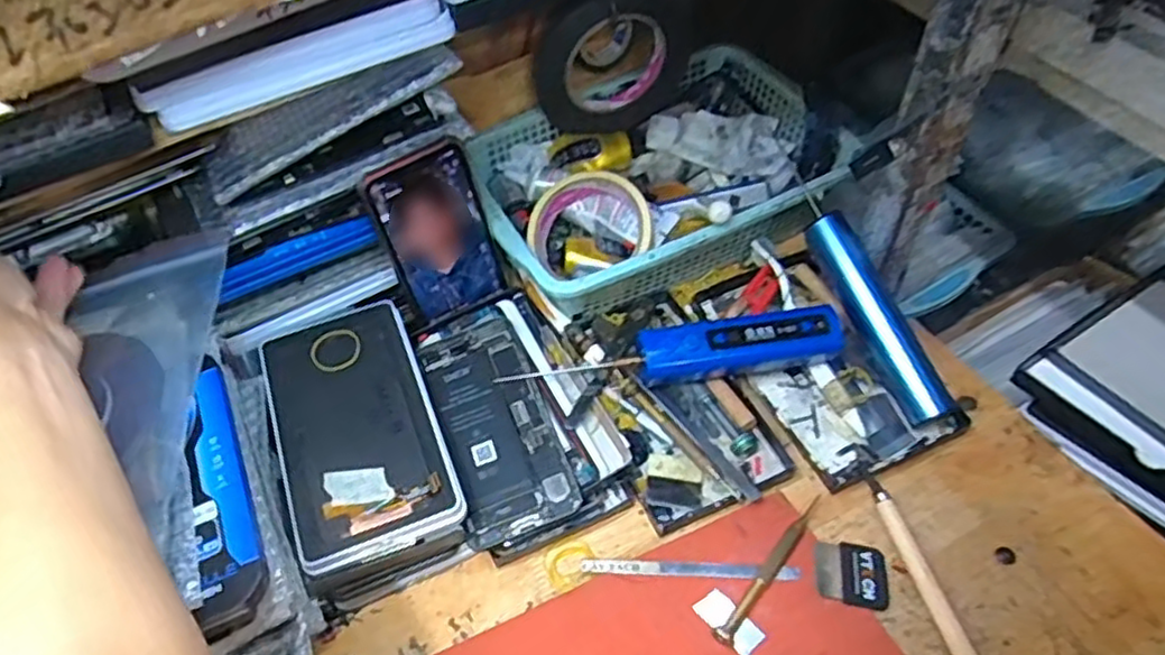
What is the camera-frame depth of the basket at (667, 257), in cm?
59.7
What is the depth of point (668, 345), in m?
0.501
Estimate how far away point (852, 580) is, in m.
0.450
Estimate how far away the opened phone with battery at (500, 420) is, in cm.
50.9
